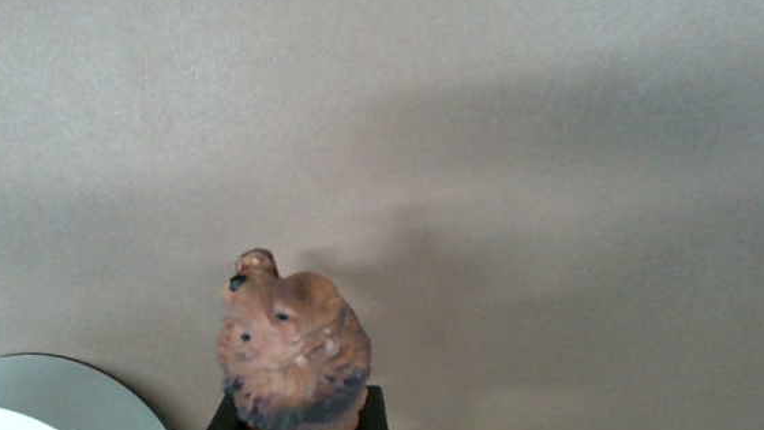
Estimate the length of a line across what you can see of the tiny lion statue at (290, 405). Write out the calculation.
Actual span: about 2.8 cm
Edge pixels: (234, 400), (358, 413)
Span in pixels = sqrt((358 - 234)^2 + (413 - 400)^2) = 125 px
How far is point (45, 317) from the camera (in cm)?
21.3
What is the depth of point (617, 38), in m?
0.170
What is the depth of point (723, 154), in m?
0.176
